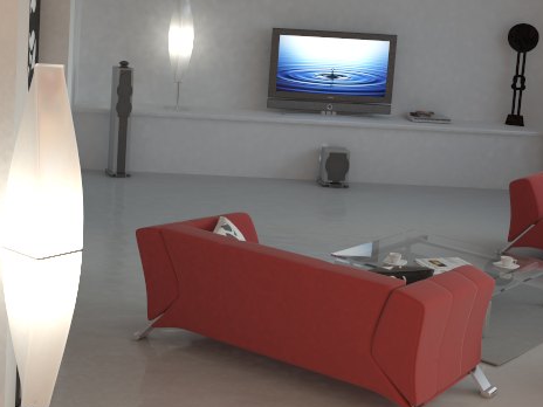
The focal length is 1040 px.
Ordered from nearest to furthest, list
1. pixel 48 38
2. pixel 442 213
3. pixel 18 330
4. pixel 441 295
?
1. pixel 18 330
2. pixel 441 295
3. pixel 48 38
4. pixel 442 213

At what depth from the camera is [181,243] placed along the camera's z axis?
5.70m

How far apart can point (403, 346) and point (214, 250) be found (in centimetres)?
114

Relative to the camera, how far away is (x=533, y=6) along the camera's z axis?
11556 millimetres

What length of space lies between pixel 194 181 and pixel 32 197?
6670 millimetres

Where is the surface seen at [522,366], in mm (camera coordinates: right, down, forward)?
(1455, 941, 6228)

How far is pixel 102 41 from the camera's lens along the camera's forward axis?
11.1m

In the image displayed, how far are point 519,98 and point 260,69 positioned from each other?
2.87m

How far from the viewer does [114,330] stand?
6263mm

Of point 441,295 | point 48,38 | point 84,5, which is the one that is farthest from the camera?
point 84,5

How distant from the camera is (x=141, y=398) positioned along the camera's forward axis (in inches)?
211

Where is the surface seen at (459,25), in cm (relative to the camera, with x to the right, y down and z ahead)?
(208, -198, 1151)

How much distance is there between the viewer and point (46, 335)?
13.4ft

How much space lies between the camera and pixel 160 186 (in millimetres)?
10245

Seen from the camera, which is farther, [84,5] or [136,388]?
[84,5]

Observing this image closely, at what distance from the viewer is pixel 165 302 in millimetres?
5928

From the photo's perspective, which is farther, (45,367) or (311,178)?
(311,178)

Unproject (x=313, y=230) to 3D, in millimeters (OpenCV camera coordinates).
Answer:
(352, 230, 8967)

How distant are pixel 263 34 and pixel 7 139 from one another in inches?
289

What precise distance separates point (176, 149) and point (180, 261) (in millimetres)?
5211

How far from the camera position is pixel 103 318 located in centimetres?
644

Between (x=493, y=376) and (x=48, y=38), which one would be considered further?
(x=48, y=38)

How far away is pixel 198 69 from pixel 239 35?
58 centimetres
